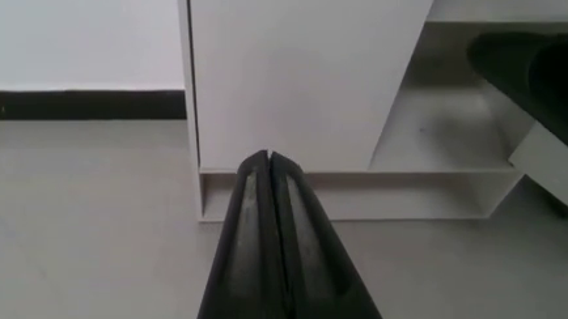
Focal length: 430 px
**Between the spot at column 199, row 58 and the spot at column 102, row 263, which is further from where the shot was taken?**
I'd go with the spot at column 102, row 263.

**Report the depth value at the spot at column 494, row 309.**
Roughly 58.6 cm.

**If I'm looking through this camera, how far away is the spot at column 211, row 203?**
It's 59.7 cm away.

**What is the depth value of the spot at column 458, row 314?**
I'd estimate 57.4 cm.

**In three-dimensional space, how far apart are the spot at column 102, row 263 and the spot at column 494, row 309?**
It's about 52.5 cm.

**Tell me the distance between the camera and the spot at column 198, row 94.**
The spot at column 198, row 94 sits about 42.4 cm away.

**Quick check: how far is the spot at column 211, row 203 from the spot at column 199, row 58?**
It's about 25.7 cm.

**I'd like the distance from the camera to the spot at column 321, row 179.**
I'd say 67.0 cm.

